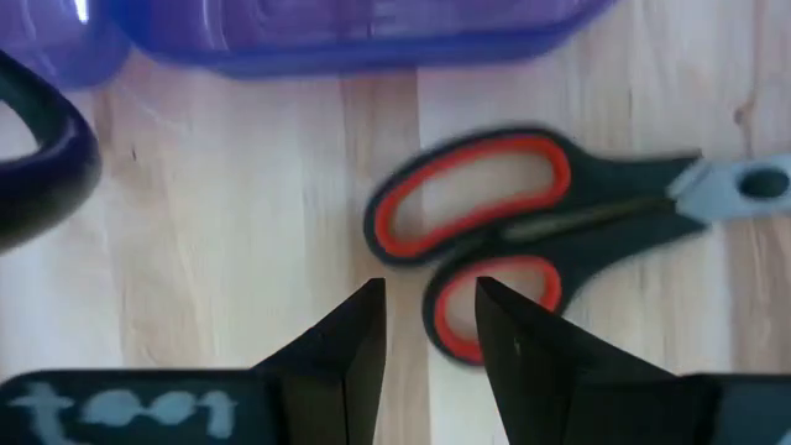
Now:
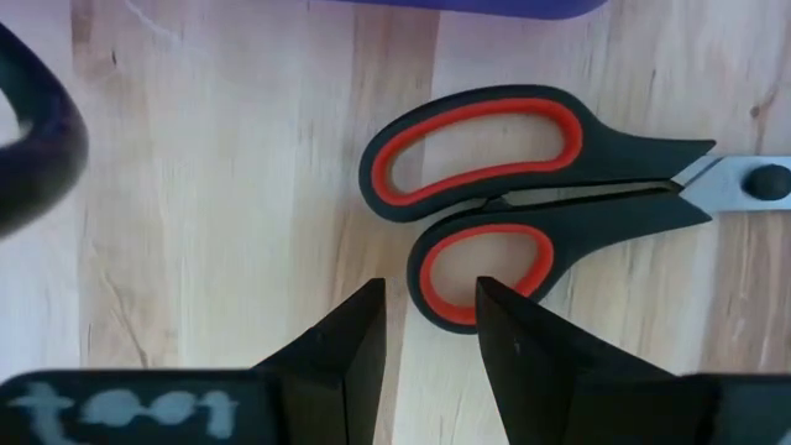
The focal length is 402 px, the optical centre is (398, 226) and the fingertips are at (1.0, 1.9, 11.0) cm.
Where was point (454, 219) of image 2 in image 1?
[460, 258]
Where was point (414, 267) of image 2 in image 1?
[428, 309]
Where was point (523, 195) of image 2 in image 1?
[523, 228]
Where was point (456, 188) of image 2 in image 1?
[457, 230]
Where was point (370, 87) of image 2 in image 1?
[363, 149]
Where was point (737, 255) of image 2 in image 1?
[749, 259]
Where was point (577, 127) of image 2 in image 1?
[563, 159]
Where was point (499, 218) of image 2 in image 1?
[502, 251]
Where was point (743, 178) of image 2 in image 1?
[738, 183]
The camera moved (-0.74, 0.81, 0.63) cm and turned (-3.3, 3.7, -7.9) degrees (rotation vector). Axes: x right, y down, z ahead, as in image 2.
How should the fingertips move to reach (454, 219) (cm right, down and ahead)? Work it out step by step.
Same point in image 1: (460, 258)
Lens distortion: small
Without the rotation = (460, 258) rotated by (3.3, -3.7, 7.9) degrees = (430, 241)
Shift in x = 430 - 454 = -24 px
Pixels from centre = 430 - 398 = 32 px
Depth = (focal length · move right - pixels from centre · move ahead) / shift = (402 · (-0.74) - 32 · 0.63) / (-24) = (-297.48 - 20.16) / (-24) = -317.64 / (-24) = 13.2 cm
Right of the camera = (x - centre x) · depth / focal length = (454 - 398) · 13.2 / 402 = 1.8 cm
Down from the camera = (y - centre y) · depth / focal length = (219 - 226) · 13.2 / 402 = -0.2 cm
Offset = (right, down, depth) - fingertips = (1.8, -0.2, 13.2) - (1.0, 1.9, 11.0) = (0.8, -2.1, 2.2) cm
If I closed now, would that point be between the fingertips? no
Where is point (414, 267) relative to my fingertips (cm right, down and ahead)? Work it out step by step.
Same point in image 1: (428, 309)
Lens distortion: small
Without the rotation = (428, 309) rotated by (3.3, -3.7, 7.9) degrees = (392, 287)
Shift in x = 392 - 414 = -22 px
Pixels from centre = 392 - 398 = -6 px
Depth = (focal length · move right - pixels from centre · move ahead) / shift = (402 · (-0.74) - (-6) · 0.63) / (-22) = (-297.48 - (-3.78)) / (-22) = -293.7 / (-22) = 13.3 cm
Right of the camera = (x - centre x) · depth / focal length = (414 - 398) · 13.3 / 402 = 0.5 cm
Down from the camera = (y - centre y) · depth / focal length = (267 - 226) · 13.3 / 402 = 1.4 cm
Offset = (right, down, depth) - fingertips = (0.5, 1.4, 13.3) - (1.0, 1.9, 11.0) = (-0.5, -0.5, 2.3) cm
If I closed now, would that point be between the fingertips? no
